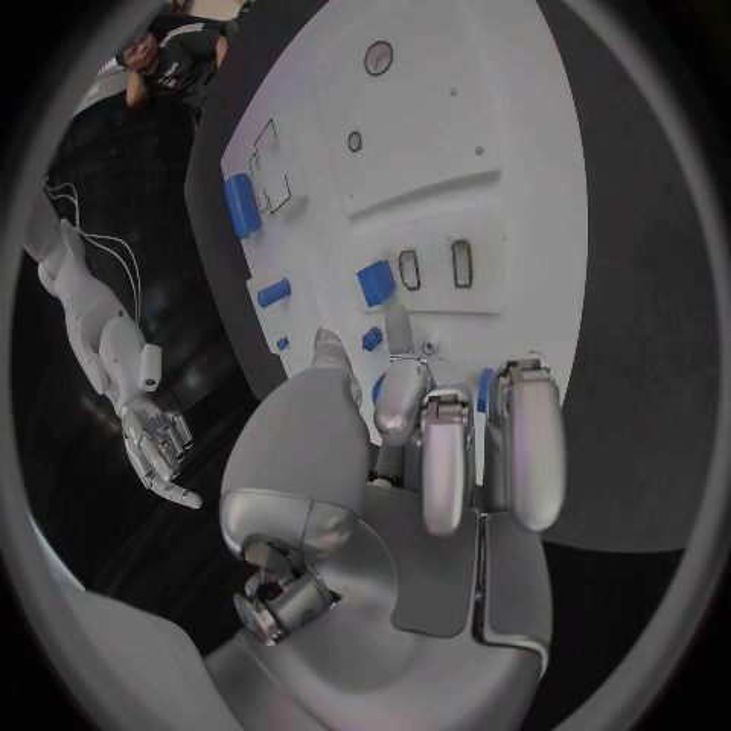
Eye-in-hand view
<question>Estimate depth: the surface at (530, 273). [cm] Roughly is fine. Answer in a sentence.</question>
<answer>The camera sees the surface at (530, 273) at a depth of 9cm.</answer>
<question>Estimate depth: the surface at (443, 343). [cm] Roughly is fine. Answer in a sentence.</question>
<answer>The camera sees the surface at (443, 343) at a depth of 15cm.</answer>
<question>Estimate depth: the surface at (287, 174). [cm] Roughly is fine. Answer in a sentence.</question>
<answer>The camera sees the surface at (287, 174) at a depth of 14cm.</answer>
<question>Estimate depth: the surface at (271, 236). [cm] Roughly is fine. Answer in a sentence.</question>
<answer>The camera sees the surface at (271, 236) at a depth of 21cm.</answer>
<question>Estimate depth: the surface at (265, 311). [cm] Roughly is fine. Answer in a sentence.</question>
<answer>The camera sees the surface at (265, 311) at a depth of 27cm.</answer>
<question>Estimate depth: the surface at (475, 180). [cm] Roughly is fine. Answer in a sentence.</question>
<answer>The camera sees the surface at (475, 180) at a depth of 9cm.</answer>
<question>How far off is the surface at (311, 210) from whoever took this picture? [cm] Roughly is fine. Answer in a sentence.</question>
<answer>From where the picture was taken, the surface at (311, 210) is about 17cm away.</answer>
